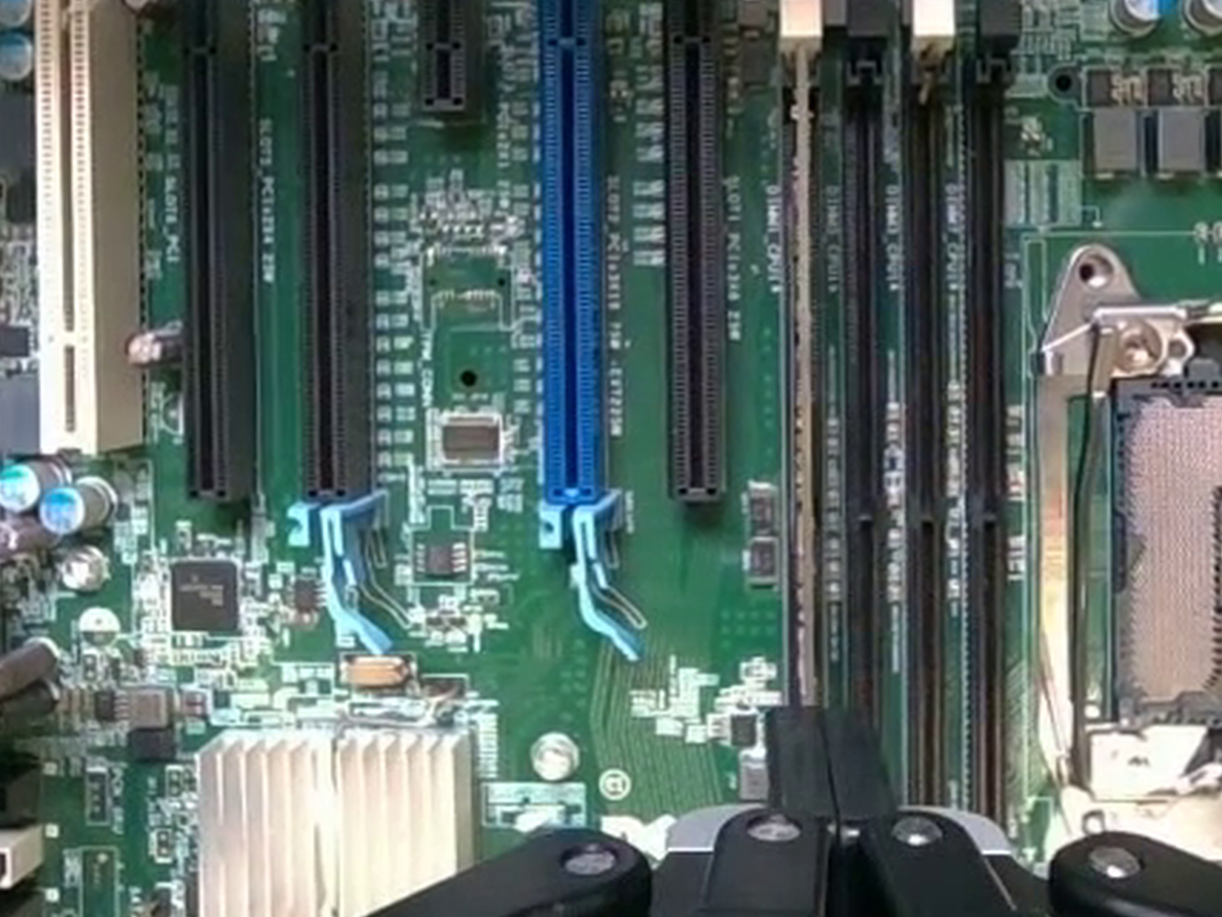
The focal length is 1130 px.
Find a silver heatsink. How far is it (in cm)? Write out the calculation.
Pixel: (321, 824)
Edge pixels: (201, 852), (472, 852)
Size in pixels = 472 − 201 = 271 px
Real size ≈ 4.5 cm
Distance from the camera = focal length × real size / size in pixels = 1130 × 4.5 / 271 = 18.8 cm
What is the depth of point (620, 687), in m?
0.195
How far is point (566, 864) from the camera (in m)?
0.091
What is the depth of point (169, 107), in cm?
19.6
